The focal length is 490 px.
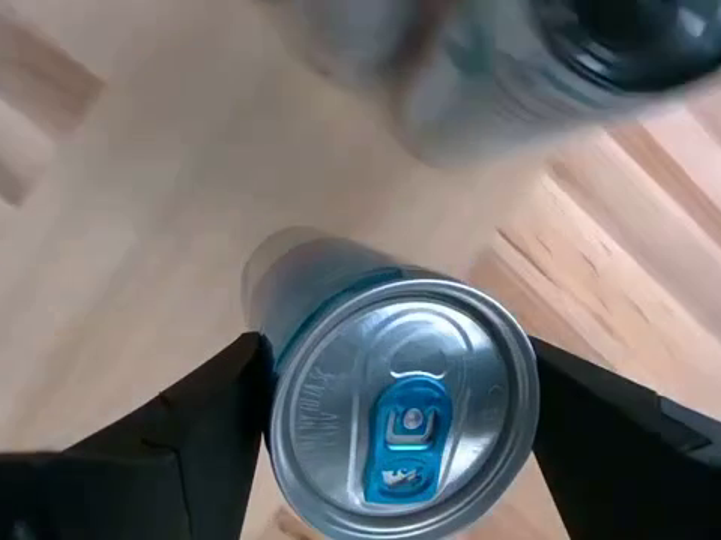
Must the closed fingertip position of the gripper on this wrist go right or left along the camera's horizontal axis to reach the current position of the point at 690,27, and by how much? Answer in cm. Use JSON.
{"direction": "right", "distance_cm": 5.3}

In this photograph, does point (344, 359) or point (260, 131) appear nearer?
point (344, 359)

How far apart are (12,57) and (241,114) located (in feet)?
0.48

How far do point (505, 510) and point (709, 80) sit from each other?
0.30 m

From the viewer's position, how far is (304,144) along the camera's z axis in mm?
242

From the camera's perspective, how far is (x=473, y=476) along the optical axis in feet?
0.31

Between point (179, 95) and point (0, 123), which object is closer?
point (179, 95)

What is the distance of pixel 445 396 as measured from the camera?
0.300ft

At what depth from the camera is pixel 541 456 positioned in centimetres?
9.4

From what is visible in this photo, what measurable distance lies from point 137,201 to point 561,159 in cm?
24.2

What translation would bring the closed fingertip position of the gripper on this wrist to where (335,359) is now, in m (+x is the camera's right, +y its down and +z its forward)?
(-0.014, -0.003, -0.023)

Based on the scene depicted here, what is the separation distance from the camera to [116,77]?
0.23 metres

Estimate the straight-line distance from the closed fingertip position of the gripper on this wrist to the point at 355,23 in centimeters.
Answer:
11.5

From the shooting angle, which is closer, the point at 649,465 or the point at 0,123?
the point at 649,465

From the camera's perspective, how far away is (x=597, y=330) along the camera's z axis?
31.2 cm

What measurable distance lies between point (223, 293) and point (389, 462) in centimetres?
17.5

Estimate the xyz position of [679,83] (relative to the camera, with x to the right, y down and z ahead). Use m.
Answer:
(0.061, -0.036, 0.093)

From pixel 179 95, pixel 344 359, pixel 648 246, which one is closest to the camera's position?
pixel 344 359

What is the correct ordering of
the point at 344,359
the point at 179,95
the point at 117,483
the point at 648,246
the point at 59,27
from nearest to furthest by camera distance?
the point at 117,483, the point at 344,359, the point at 179,95, the point at 59,27, the point at 648,246

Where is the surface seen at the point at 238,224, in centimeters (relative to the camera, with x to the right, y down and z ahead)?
(-6.1, -2.3, 24.4)

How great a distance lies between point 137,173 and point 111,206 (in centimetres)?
2.1

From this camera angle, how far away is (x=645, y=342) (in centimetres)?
31.6

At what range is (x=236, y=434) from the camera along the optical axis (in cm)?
7.9

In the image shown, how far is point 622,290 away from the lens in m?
0.31

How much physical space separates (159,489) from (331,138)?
0.682ft

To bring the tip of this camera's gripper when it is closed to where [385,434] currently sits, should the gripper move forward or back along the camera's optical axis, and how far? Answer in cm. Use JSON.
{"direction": "back", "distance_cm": 1.9}

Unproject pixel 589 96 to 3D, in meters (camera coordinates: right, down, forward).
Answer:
(0.047, -0.035, 0.099)
